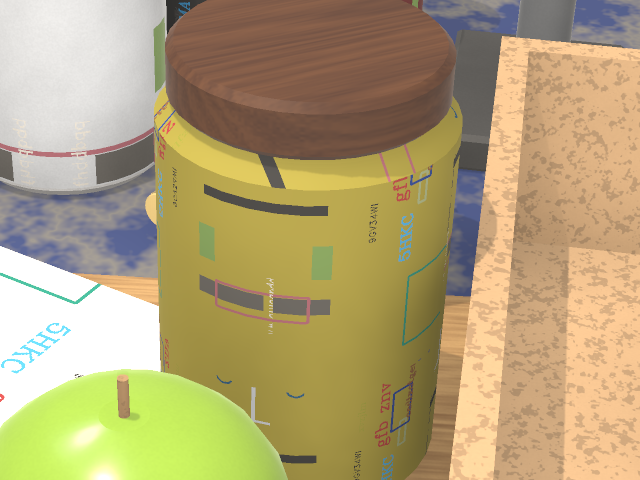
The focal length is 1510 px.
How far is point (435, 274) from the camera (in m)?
0.380
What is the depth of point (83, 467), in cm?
31.6
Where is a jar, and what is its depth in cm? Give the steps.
Pixel: (310, 222)
Edges: (157, 240), (450, 240)
Apparent size = 450 - 157 = 293 px
Real size ≈ 7.4 cm
Distance from the camera = focal length · real size / apparent size = 1510 · 7.4 / 293 = 38.1 cm
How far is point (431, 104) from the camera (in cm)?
35.2
